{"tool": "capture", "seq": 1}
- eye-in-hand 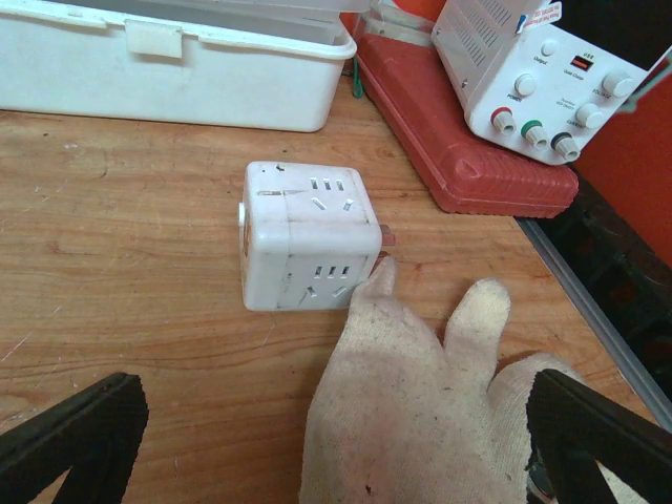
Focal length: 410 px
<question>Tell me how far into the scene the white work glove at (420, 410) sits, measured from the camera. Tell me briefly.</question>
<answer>Close to 6.7 inches.</answer>
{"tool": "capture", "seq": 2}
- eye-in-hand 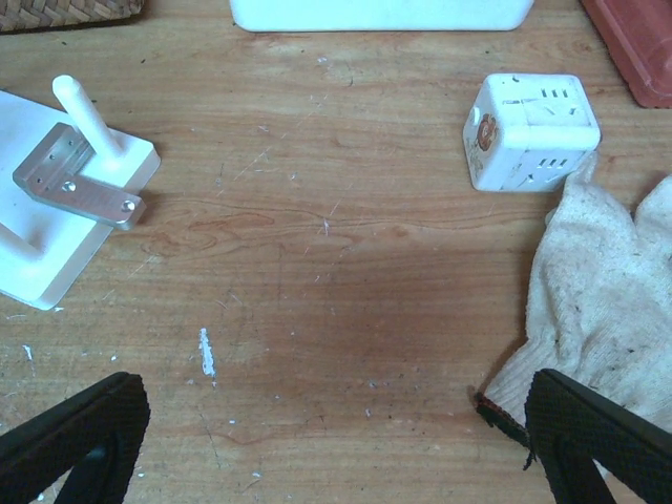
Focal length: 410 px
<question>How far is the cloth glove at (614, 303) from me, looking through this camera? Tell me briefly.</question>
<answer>It's roughly 8.9 inches from the lens.</answer>
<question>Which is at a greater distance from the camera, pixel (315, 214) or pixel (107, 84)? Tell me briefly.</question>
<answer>The more distant is pixel (107, 84).</answer>
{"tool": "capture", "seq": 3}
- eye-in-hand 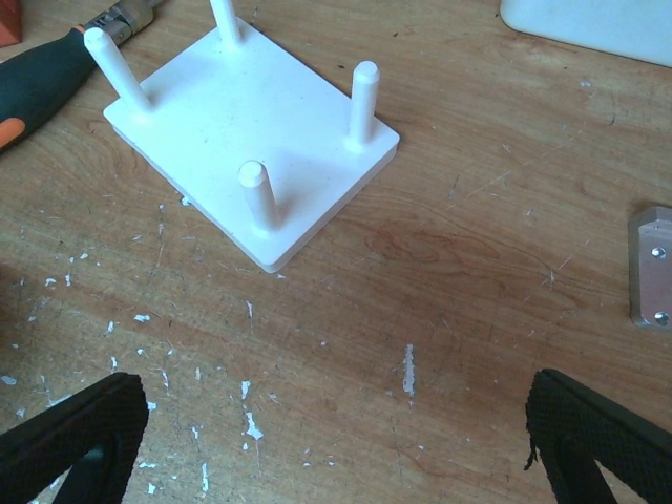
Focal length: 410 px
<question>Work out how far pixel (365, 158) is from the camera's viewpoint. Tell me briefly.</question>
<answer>It's 10.0 inches away.</answer>
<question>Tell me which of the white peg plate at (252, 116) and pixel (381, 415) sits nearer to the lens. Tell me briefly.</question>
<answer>Pixel (381, 415) is nearer the lens.</answer>
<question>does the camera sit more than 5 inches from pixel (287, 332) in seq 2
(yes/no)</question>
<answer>Yes</answer>
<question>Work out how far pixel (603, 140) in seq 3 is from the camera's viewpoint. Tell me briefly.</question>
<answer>Roughly 11.0 inches from the viewpoint.</answer>
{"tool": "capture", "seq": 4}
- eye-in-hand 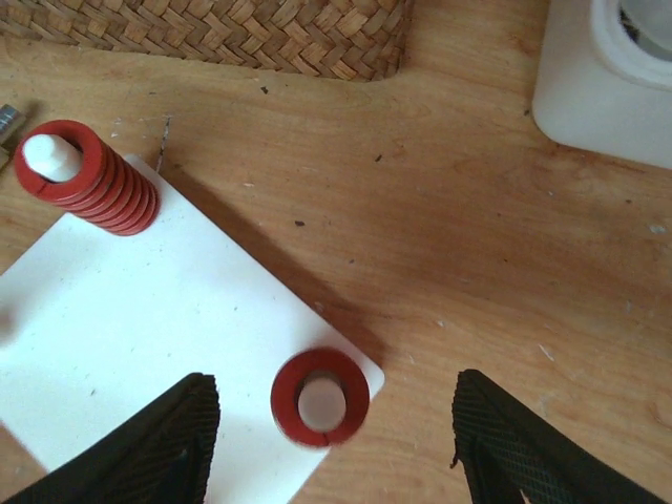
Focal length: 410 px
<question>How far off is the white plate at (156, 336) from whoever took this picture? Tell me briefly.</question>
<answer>6.9 inches or so.</answer>
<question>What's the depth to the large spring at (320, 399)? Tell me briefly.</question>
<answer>Around 4.6 inches.</answer>
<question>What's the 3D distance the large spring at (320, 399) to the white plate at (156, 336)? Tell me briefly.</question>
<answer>Approximately 3.7 inches.</answer>
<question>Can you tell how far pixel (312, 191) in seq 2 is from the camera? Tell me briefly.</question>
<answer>Approximately 10.8 inches.</answer>
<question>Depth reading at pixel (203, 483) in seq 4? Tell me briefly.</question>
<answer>Roughly 3.4 inches from the viewpoint.</answer>
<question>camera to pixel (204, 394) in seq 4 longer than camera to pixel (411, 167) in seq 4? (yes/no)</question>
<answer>No</answer>
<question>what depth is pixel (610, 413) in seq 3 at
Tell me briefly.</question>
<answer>I'd estimate 2.7 inches.</answer>
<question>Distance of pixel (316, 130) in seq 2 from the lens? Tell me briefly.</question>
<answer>Depth: 11.7 inches.</answer>
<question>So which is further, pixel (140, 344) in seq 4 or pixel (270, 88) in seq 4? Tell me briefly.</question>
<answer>Looks like pixel (270, 88) in seq 4.</answer>
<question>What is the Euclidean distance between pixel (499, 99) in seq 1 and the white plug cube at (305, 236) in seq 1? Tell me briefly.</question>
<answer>7.3 inches</answer>
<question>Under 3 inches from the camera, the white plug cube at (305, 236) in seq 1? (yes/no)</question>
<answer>No</answer>
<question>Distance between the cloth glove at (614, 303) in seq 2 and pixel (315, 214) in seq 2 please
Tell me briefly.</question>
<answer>roughly 7.2 inches</answer>
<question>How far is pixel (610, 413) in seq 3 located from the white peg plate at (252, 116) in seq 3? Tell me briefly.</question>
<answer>That's roughly 9.8 inches.</answer>
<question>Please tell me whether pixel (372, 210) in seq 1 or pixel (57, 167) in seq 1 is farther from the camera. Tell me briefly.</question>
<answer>Pixel (57, 167) in seq 1, it's more distant.</answer>
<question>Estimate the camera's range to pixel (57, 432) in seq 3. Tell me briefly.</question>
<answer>Depth: 2.7 inches.</answer>
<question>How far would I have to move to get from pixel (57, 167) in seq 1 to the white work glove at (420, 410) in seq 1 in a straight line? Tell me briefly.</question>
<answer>Roughly 9.6 inches in a straight line.</answer>
